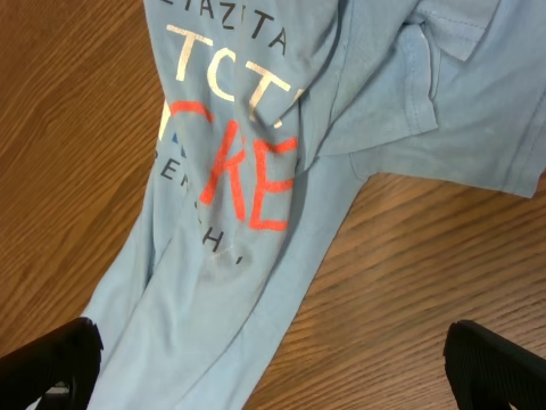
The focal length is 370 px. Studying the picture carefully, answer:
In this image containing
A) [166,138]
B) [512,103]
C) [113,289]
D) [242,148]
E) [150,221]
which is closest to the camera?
[512,103]

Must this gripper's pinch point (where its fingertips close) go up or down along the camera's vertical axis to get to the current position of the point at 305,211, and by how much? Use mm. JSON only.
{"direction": "up", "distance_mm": 30}

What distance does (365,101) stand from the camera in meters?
0.22

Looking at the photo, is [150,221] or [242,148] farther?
[150,221]

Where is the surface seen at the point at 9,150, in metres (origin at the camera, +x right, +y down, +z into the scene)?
(-0.245, -0.050, 0.339)

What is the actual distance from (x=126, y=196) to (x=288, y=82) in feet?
0.54

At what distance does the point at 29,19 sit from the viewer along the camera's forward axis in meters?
0.30

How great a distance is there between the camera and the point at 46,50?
0.30 meters

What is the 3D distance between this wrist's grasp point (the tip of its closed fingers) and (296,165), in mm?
153

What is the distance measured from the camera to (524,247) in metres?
0.20

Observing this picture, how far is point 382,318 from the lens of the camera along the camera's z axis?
0.24 metres

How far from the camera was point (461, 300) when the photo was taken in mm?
220

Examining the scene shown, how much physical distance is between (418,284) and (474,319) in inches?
1.47

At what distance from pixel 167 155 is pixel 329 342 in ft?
0.58

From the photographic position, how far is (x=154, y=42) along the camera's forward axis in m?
0.24

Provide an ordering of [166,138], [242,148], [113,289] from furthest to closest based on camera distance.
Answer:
1. [113,289]
2. [166,138]
3. [242,148]

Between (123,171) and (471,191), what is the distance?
0.25 meters

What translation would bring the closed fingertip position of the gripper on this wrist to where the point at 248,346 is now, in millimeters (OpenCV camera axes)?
(-18, 73, 185)

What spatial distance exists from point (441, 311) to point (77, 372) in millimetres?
206

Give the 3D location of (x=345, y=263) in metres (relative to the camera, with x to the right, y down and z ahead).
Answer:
(0.047, 0.038, 0.242)

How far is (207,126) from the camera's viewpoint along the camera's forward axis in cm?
24.0

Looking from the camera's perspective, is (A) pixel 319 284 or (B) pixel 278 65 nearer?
(B) pixel 278 65

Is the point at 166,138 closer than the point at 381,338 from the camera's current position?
No

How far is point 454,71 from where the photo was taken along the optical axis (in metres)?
0.20

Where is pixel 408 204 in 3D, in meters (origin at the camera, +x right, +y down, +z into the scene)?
(0.082, 0.000, 0.222)

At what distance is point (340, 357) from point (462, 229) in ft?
0.39

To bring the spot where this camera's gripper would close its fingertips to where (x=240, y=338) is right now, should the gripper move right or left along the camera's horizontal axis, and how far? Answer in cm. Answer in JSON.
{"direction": "left", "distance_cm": 2.4}
